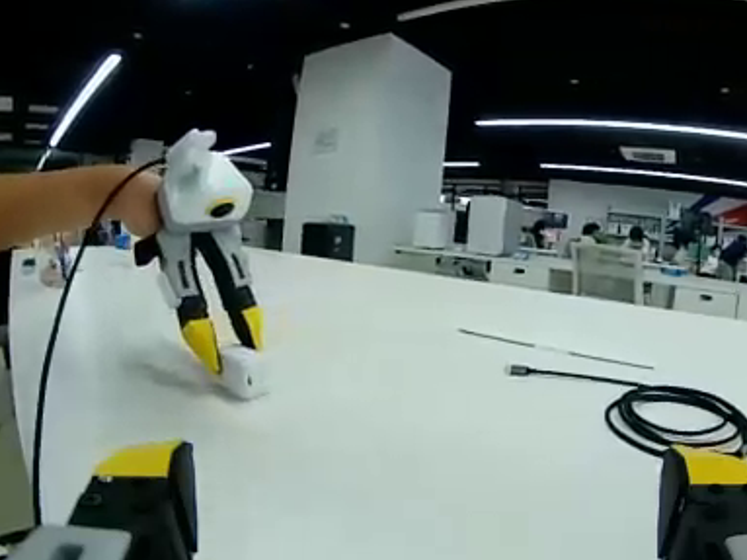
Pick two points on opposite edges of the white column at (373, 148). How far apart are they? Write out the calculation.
Real size ≈ 141.7 cm
Endpoints: (293, 139), (441, 156)
Size in the image = √((441 - 293)² + (156 - 139)²) = 149 px
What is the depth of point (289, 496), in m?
0.198
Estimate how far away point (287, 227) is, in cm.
367.5
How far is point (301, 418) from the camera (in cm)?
29.8
